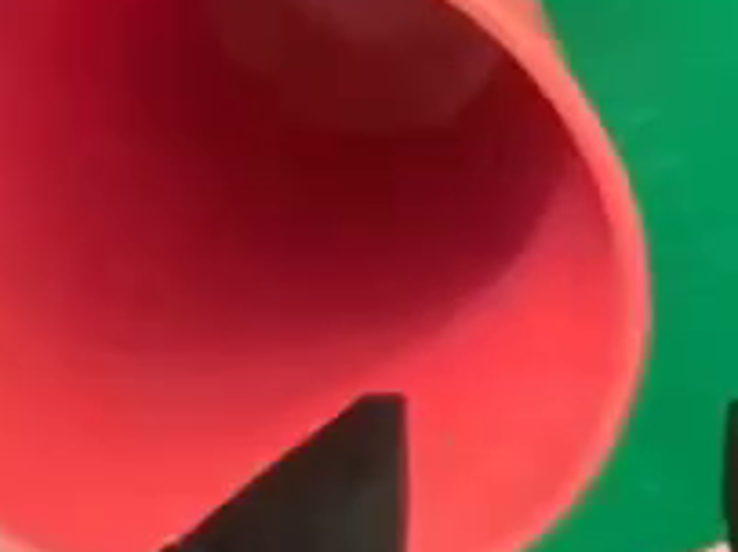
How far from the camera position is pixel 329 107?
228mm

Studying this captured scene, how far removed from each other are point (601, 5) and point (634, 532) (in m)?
0.132

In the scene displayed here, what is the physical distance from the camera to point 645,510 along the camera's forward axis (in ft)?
0.904

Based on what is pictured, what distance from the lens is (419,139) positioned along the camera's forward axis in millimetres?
225

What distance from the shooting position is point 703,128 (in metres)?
0.222

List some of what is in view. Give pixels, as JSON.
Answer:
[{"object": "small orange-red plastic cup", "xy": [219, 194]}]

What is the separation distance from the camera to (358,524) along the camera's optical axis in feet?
0.265

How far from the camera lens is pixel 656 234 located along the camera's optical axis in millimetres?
235

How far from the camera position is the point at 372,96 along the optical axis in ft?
0.738

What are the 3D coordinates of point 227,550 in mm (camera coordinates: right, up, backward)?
(-9, -17, -76)

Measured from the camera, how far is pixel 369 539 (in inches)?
3.29

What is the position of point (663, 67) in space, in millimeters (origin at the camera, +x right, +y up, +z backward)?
(55, 39, -216)
